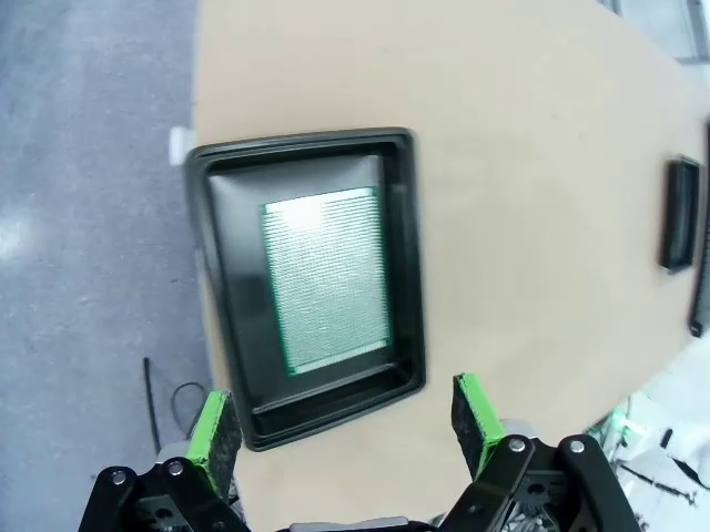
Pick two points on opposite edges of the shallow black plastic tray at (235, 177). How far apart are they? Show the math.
Actual span: about 13.3 cm
Edge pixels: (215, 300), (419, 274)
Apparent span = sqrt((419 - 215)^2 + (300 - 274)^2) = 206 px
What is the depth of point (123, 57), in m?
0.864
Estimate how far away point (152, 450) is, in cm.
111.4
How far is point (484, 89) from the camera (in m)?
0.295
